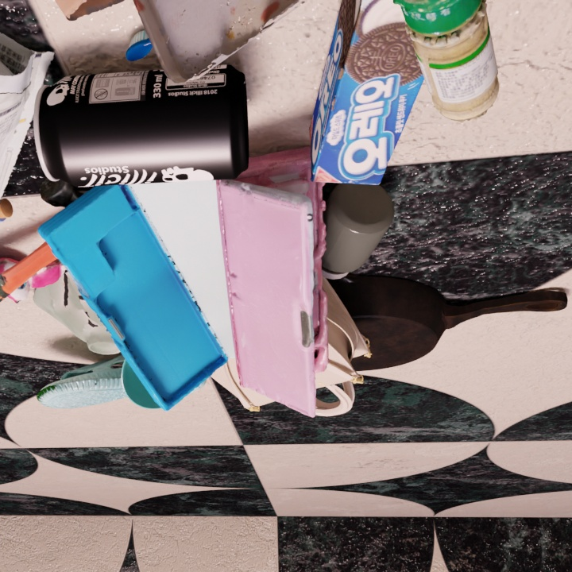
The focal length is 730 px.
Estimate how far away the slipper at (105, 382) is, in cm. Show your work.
Edge pixels: (36, 395), (150, 395)
Actual size across the line of sight ≈ 16.8 cm
Size in the image = 150 - 36 = 114 px
Depth = focal length × actual size / size in the image = 730 × 16.8 / 114 = 107.6 cm
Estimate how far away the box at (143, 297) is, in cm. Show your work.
Edge pixels: (76, 201), (198, 387)
Actual size across the line of sight ≈ 21.4 cm
Size in the image = √((198 - 76)² + (387 - 201)²) = 222 px
Depth = focal length × actual size / size in the image = 730 × 21.4 / 222 = 70.4 cm
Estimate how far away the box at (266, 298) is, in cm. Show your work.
Edge pixels: (276, 151), (302, 413)
Actual size across the line of sight ≈ 22.8 cm
Size in the image = √((302 - 276)² + (413 - 151)²) = 263 px
Depth = focal length × actual size / size in the image = 730 × 22.8 / 263 = 63.3 cm
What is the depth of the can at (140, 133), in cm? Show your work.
Edge pixels: (34, 134), (248, 122)
Actual size across the line of sight ≈ 15.6 cm
Size in the image = √((248 - 34)² + (134 - 122)²) = 214 px
Depth = focal length × actual size / size in the image = 730 × 15.6 / 214 = 53.2 cm
